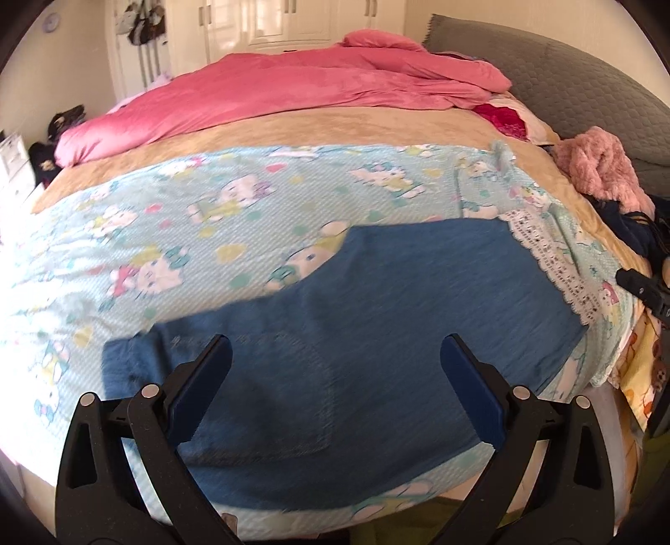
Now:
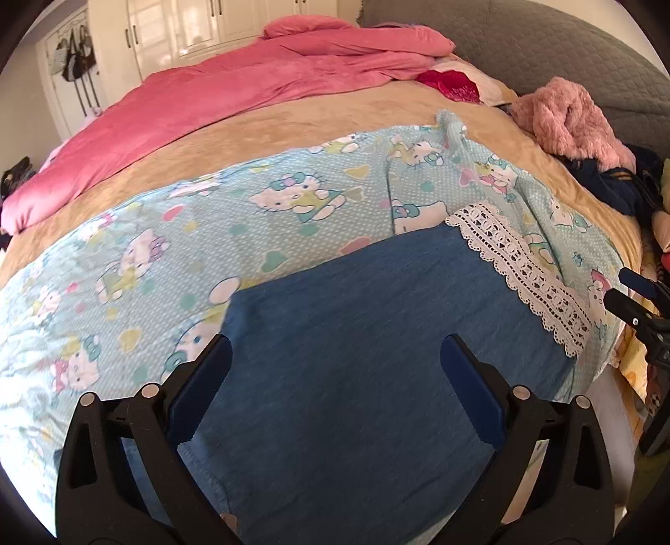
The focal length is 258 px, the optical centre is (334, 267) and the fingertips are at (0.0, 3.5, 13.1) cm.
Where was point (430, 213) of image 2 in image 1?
[487, 211]
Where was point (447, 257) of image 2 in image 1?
[500, 238]
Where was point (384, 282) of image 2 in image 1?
[459, 243]
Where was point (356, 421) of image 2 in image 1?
[445, 326]
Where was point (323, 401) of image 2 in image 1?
[422, 308]
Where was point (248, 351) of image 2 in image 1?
[365, 266]
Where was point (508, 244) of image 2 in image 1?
[542, 240]
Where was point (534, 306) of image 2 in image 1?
[557, 284]
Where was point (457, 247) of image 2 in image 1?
[507, 234]
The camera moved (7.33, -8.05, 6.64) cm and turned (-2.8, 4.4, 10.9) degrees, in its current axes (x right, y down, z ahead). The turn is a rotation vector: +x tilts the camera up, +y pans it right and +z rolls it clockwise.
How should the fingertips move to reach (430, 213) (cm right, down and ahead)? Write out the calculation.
Match in image 1: (487, 211)
Lens distortion: too large to triangulate
Depth by eye ≈ 28.9 cm
Right of the camera ≈ 11.5 cm
Down from the camera ≈ -6.4 cm
Offset = (right, down, depth) - fingertips = (11.5, -6.4, 28.9) - (0.0, 3.5, 13.1) = (11.5, -9.9, 15.8) cm
Between the fingers? no
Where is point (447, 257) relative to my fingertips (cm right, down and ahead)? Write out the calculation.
Match in image 1: (500, 238)
Lens distortion: too large to triangulate
Depth by eye ≈ 23.6 cm
Right of the camera ≈ 11.1 cm
Down from the camera ≈ -0.9 cm
Offset = (right, down, depth) - fingertips = (11.1, -0.9, 23.6) - (0.0, 3.5, 13.1) = (11.1, -4.4, 10.5) cm
Between the fingers? no
